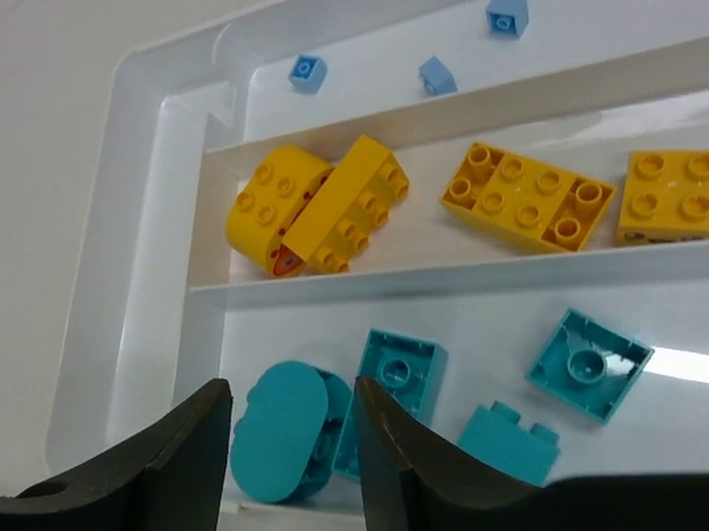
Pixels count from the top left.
Q: Turn the picture upside down. Is the small blue lego located at [309, 71] now to the right or left of the tiny light blue brick located at [508, 19]?
A: right
Q: Would the tiny light blue brick located at [508, 19] survive a crop that discards everything to the right of the gripper?
A: no
Q: To list the small blue lego located at [309, 71] ahead of the light blue lego located at [588, 363] when naming things across the image from one edge to the other, which edge, left or right, do you begin at?
A: left
Q: In a horizontally flipped print of this photo, which half, right or left, should you tell a friend to check for the light blue lego located at [588, 363]?
A: left
Q: If you index the photo as a matrix with rows counted from the top, does the light blue lego located at [588, 363] sit in a later row than the tiny light blue brick located at [508, 19]?
A: yes
